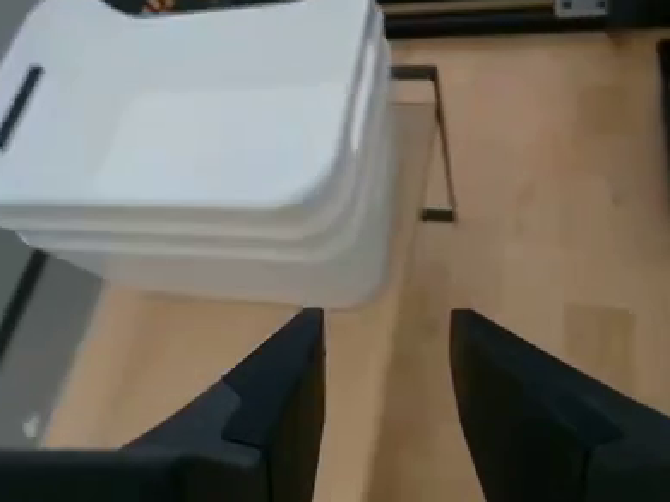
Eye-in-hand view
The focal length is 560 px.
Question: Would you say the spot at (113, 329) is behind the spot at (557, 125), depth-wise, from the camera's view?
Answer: No.

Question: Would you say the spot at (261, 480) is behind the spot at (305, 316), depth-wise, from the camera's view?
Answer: No.

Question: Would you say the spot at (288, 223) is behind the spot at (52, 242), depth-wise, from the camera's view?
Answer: No.

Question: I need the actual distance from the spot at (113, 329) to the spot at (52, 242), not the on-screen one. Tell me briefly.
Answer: 8.3 cm or so.

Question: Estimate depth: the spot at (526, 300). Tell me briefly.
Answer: Estimated at 43.4 cm.

